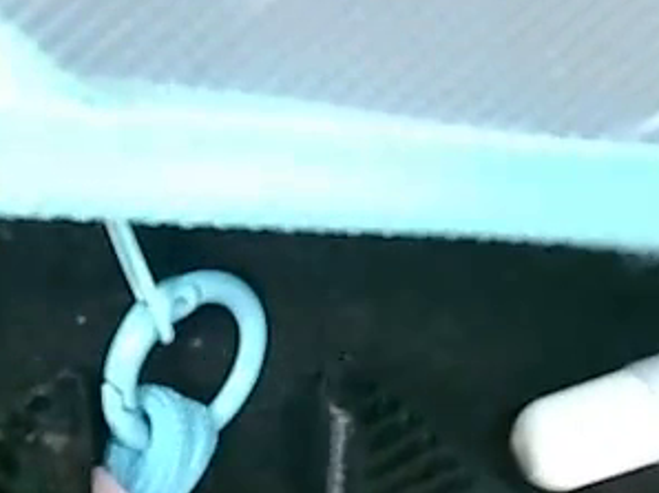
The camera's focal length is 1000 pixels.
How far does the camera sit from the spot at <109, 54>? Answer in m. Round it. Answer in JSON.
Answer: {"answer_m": 0.11}
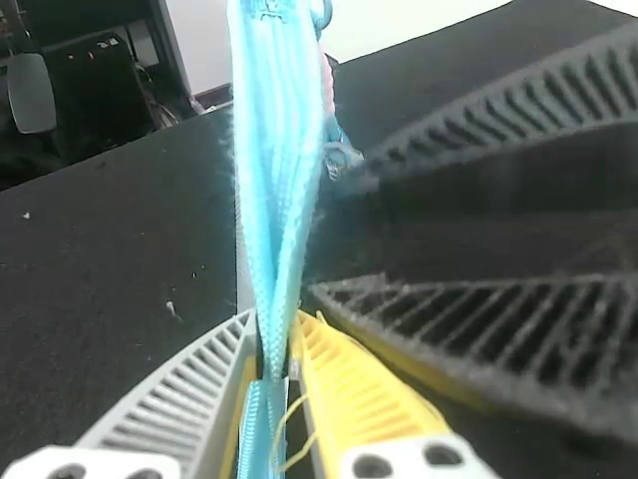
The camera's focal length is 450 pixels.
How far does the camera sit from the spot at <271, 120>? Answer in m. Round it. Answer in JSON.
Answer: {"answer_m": 0.13}
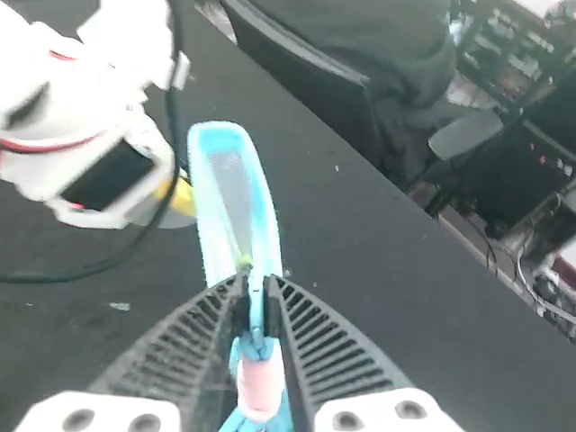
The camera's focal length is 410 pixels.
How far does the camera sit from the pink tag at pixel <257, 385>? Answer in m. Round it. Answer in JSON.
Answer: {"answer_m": 0.15}
